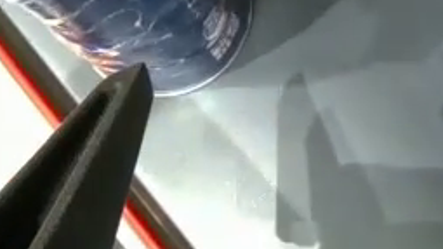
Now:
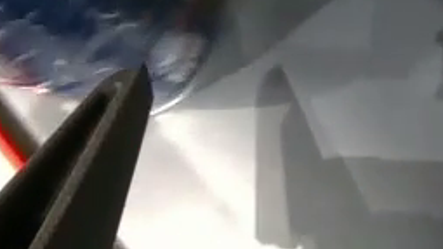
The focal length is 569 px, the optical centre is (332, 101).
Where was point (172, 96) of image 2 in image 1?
[209, 74]
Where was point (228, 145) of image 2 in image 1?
[255, 126]
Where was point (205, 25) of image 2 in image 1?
[238, 12]
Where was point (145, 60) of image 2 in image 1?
[196, 30]
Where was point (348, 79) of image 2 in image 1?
[367, 61]
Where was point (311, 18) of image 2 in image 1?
[334, 6]
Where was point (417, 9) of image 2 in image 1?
out of view
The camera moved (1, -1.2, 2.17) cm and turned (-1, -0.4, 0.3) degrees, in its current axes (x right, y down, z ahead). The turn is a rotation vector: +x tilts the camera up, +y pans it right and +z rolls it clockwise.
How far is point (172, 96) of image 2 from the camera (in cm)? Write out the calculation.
Match in image 1: (209, 74)
Lens distortion: small
Without the rotation = (209, 74) rotated by (1, 0.4, -0.3) degrees = (213, 65)
Parallax in x = 213 - 172 = 41 px
Pixels from centre = 213 - 332 = -119 px
Depth = (focal length * move right - pixels from centre * move ahead) / parallax = (569 * 1 - (-119) * 2.17) / 41 = (569 - (-258.23)) / 41 = 827.23 / 41 = 20.2 cm
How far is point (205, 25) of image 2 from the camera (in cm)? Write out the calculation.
Match in image 1: (238, 12)
Lens distortion: small
Without the rotation = (238, 12) rotated by (1, 0.4, -0.3) degrees = (241, 2)
Parallax in x = 241 - 205 = 36 px
Pixels from centre = 241 - 332 = -91 px
Depth = (focal length * move right - pixels from centre * move ahead) / parallax = (569 * 1 - (-91) * 2.17) / 36 = (569 - (-197.47)) / 36 = 766.47 / 36 = 21.3 cm
